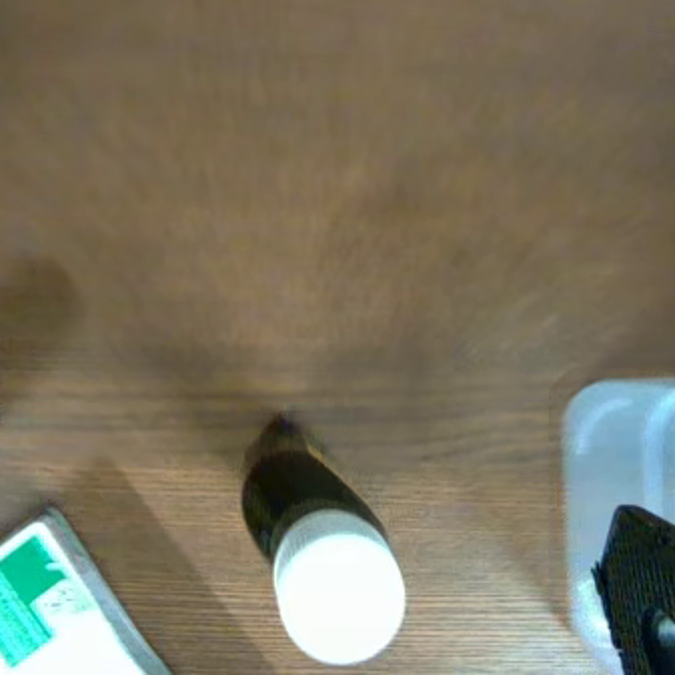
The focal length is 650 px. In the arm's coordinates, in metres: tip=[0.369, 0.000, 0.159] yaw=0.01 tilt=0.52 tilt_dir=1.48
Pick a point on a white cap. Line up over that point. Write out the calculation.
White cap: pixel (339, 581)
Spot straight below the gripper: (268, 424)
Offset right in the image ≈ 0.015 m
Offset up in the image ≈ -0.024 m
Image right, in the arm's axes = (cos(yaw), sin(yaw)) = (cos(0.01), sin(0.01)) = (1.000, 0.010)
Image up, in the arm's axes = (-sin(yaw), cos(yaw)) = (-0.010, 1.000)
Move = offset right × image right + offset up × image up = 0.015 × (1.000, 0.010) + (-0.024) × (-0.010, 1.000) = (0.015, -0.024) m
Goal = tip + move = (0.369, 0.000) + (0.015, -0.024) = (0.384, -0.024) m
Length of the move = √(0.015² + (-0.024)²) = 0.028 m
Lined up already (within 0.02 m)? 0.028 ≥ 0.02, so no
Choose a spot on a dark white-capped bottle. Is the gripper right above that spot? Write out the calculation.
Dark white-capped bottle: pixel (317, 531)
Spot straight below the gripper: (268, 424)
Offset right in the image ≈ 0.011 m
Offset up in the image ≈ -0.014 m
Image right, in the arm's axes = (cos(yaw), sin(yaw)) = (cos(0.01), sin(0.01)) = (1.000, 0.010)
Image up, in the arm's axes = (-sin(yaw), cos(yaw)) = (-0.010, 1.000)
Move = offset right × image right + offset up × image up = 0.011 × (1.000, 0.010) + (-0.014) × (-0.010, 1.000) = (0.011, -0.014) m
Goal = tip + move = (0.369, 0.000) + (0.011, -0.014) = (0.380, -0.014) m
Length of the move = √(0.011² + (-0.014)²) = 0.018 m
Lined up (within 0.02 m)? 0.018 < 0.02, so yes
